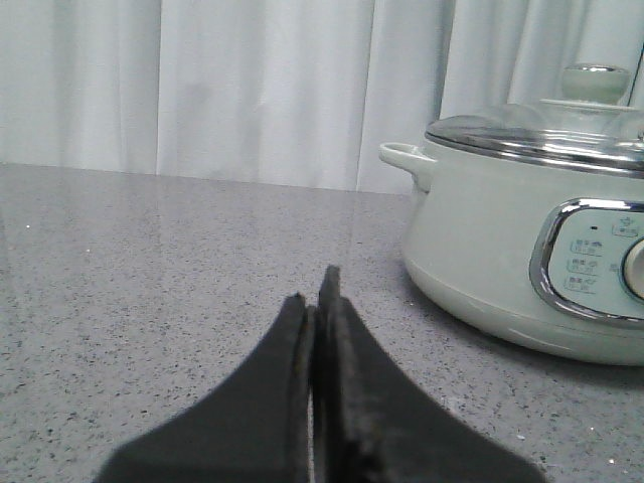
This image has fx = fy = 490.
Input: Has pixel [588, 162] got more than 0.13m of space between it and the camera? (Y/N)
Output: Y
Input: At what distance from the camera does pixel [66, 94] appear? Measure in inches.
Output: That's 29.0in.
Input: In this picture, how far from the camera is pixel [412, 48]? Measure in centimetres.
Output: That's 72.8cm.
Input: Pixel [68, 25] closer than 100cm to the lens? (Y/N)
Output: Y
